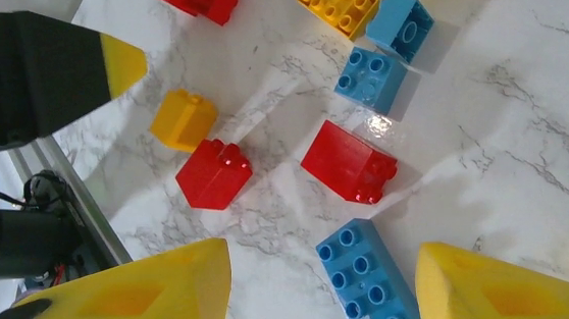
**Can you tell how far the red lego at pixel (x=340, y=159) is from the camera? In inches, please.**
8.8 in

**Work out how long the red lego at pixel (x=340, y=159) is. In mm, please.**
48 mm

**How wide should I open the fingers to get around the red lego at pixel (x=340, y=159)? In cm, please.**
3.2 cm

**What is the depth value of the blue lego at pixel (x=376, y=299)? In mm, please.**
202 mm

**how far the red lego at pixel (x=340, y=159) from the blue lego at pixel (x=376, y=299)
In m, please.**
0.073 m

